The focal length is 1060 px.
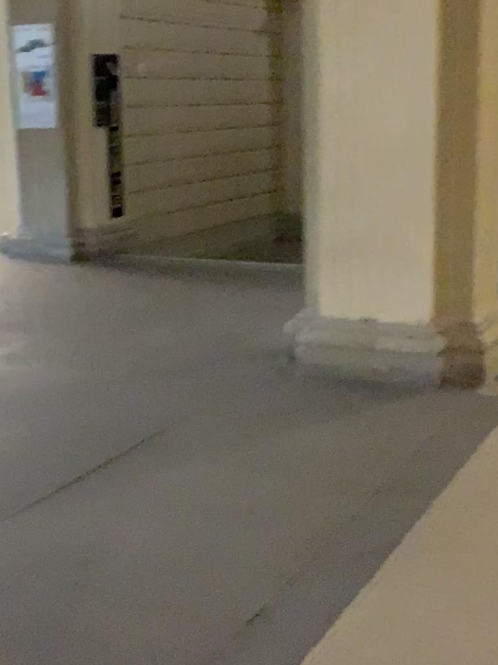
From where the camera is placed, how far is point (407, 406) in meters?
4.85

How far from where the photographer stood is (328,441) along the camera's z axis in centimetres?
438

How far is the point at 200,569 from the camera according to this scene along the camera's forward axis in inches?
126

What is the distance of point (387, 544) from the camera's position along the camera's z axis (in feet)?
11.0

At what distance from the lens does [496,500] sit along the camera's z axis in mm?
3679

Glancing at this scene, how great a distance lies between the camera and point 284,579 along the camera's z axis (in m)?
3.13

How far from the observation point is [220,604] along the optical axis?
9.81 feet
